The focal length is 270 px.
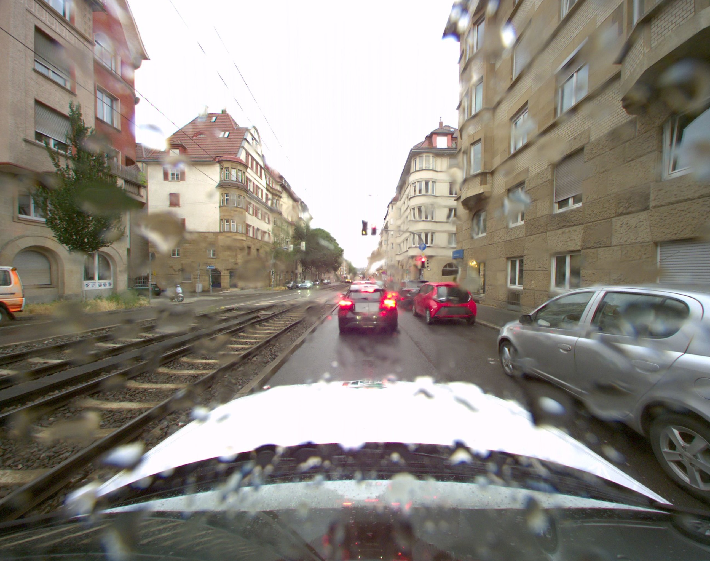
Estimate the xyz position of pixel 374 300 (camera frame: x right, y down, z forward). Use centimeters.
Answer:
(56, 56, 765)

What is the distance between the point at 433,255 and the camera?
3389 centimetres

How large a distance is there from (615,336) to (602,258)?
681 centimetres

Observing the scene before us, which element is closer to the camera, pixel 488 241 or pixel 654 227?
pixel 654 227

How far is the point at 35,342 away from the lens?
6.42 metres

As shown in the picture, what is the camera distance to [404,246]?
44.6m

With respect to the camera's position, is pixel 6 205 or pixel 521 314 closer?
pixel 521 314

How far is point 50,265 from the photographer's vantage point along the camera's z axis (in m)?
14.6

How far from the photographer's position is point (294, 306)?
15215mm

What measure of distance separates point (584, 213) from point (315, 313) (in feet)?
36.2

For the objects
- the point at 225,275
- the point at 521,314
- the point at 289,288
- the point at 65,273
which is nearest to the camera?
the point at 521,314

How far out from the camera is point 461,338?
8.71m

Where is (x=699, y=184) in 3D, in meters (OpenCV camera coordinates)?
(6.92, -1.89, 5.21)

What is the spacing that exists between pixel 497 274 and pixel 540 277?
334 centimetres

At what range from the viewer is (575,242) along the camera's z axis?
831 centimetres

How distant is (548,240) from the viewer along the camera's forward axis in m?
9.56

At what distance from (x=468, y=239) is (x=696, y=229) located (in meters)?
11.8

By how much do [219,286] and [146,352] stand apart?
32.7 m

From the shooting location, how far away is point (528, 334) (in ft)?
12.0

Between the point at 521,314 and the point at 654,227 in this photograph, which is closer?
the point at 521,314

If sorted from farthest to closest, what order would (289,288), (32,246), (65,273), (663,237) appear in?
(289,288), (65,273), (32,246), (663,237)

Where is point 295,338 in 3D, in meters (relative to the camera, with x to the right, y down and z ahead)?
(-1.58, 1.51, 7.14)

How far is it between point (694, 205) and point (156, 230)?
145ft
